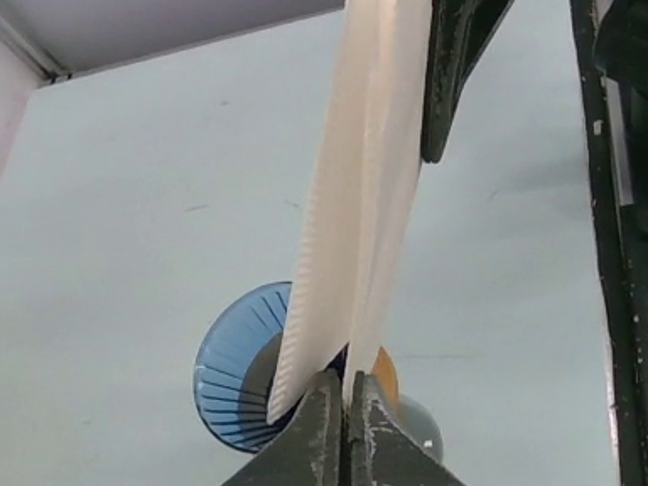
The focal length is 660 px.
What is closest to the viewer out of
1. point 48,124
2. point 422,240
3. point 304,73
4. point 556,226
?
point 556,226

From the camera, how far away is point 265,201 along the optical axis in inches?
26.66

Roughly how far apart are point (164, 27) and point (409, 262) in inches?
21.26

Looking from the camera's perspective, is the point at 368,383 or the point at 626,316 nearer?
the point at 368,383

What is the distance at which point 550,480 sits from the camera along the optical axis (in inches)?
17.30

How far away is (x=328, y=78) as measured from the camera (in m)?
0.733

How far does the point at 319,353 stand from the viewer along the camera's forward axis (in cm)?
14.9

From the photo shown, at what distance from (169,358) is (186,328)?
33mm

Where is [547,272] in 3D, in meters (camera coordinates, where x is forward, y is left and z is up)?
(0.520, -0.179, -0.024)

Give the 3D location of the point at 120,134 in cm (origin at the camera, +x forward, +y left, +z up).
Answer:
(82.3, 24.4, 12.9)

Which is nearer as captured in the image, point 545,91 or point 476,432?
point 476,432

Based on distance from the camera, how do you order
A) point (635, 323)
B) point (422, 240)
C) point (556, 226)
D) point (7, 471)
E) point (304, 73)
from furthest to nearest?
point (304, 73) > point (7, 471) > point (422, 240) > point (556, 226) > point (635, 323)

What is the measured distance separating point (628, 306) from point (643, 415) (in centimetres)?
8.6

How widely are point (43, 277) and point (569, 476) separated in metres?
0.589

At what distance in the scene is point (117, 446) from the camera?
0.596 metres

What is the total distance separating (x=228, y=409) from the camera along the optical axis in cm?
35.6

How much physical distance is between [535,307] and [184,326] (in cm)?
32.7

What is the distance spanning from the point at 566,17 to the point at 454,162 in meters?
0.187

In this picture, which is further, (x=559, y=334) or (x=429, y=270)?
(x=429, y=270)

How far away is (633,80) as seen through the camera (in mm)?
451

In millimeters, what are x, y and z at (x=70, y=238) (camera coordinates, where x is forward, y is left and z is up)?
(764, 287, 3)

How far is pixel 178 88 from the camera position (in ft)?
2.709

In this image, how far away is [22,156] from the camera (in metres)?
0.880
